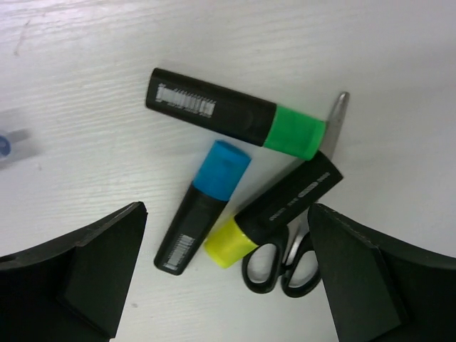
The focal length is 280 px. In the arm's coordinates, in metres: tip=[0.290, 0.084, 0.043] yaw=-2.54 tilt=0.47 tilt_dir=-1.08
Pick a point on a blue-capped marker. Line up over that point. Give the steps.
Blue-capped marker: at (225, 164)
Going straight down, the gripper lands at: (223, 185)
Gap right in the picture ≈ 0.002 m
Gap up in the picture ≈ 0.013 m
Picture right, in the arm's axes = (cos(yaw), sin(yaw)) = (cos(-2.54), sin(-2.54)) = (-0.824, -0.566)
Picture up, in the arm's axes = (-sin(yaw), cos(yaw)) = (0.566, -0.824)
Move = gap right * picture right + gap up * picture up = 0.002 * (-0.824, -0.566) + 0.013 * (0.566, -0.824) = (0.006, -0.012) m
New position = tip + move = (0.290, 0.084) + (0.006, -0.012) = (0.296, 0.072) m
Length of the move = sqrt(0.006^2 + (-0.012)^2) = 0.013 m
Lined up already (within 0.02 m)? 0.013 < 0.02, so yes
